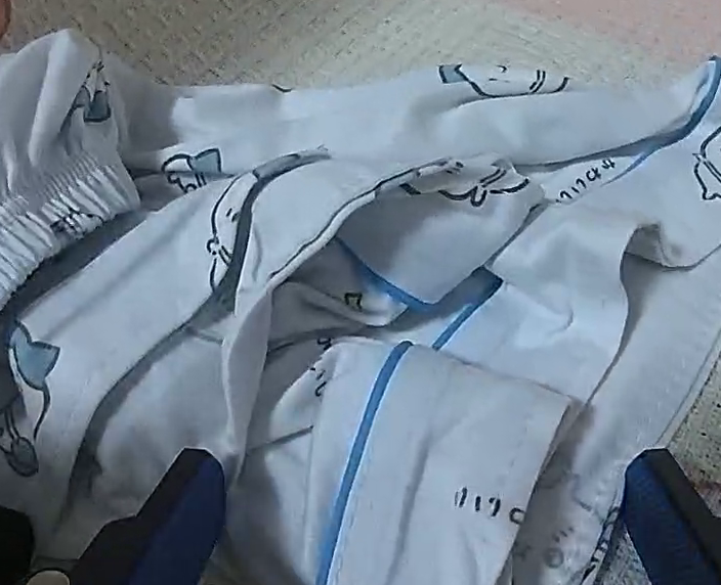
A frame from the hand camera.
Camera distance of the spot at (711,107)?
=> about 173 millimetres
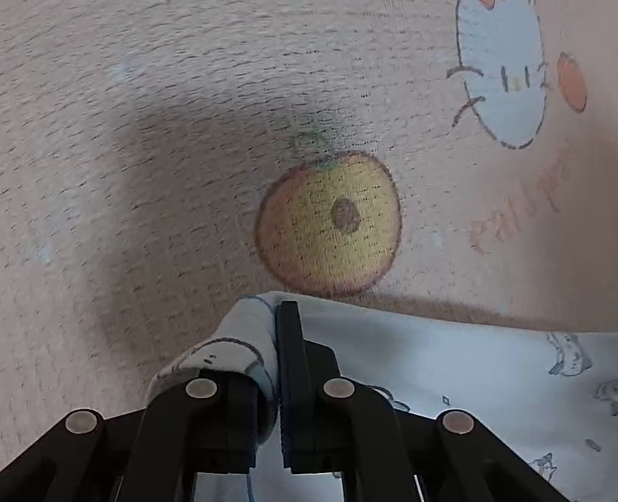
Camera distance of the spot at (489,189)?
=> about 196 millimetres
